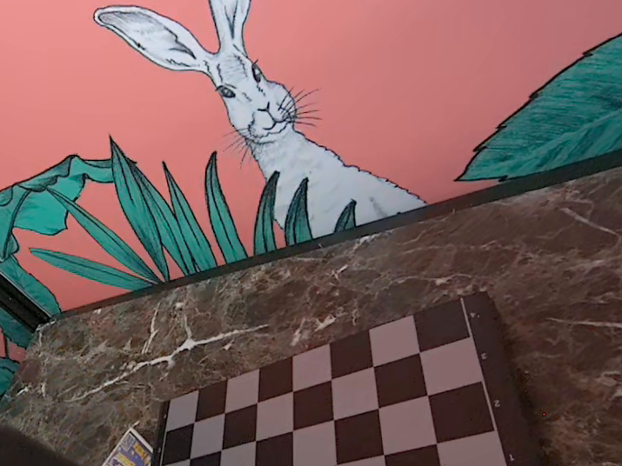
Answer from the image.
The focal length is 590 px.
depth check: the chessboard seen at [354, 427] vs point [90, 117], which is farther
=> point [90, 117]
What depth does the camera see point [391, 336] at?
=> ~45.3 centimetres
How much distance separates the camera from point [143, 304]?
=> ~70.6 centimetres
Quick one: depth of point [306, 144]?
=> ~57.6 centimetres
